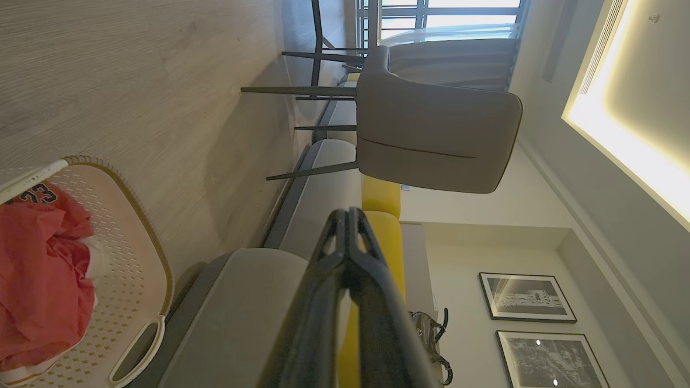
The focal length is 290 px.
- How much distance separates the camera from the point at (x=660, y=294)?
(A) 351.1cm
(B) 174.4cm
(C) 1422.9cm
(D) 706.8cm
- B
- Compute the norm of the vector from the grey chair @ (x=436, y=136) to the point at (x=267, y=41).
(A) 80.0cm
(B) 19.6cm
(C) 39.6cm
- A
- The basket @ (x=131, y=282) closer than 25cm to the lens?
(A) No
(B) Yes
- A
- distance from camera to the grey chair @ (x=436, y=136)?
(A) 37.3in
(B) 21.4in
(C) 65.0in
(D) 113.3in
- A
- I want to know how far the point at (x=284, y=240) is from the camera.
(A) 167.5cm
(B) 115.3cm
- B
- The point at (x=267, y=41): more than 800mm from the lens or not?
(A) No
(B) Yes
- B
